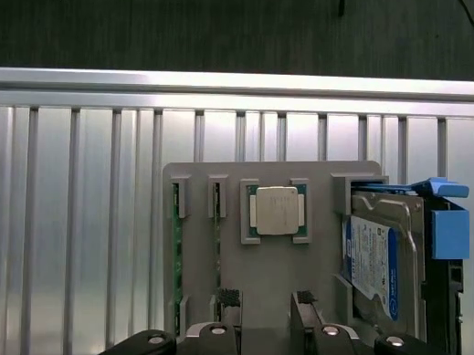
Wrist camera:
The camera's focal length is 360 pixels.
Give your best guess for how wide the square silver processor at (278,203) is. roughly 3.9 cm
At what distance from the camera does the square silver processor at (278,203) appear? roughly 32.6 cm
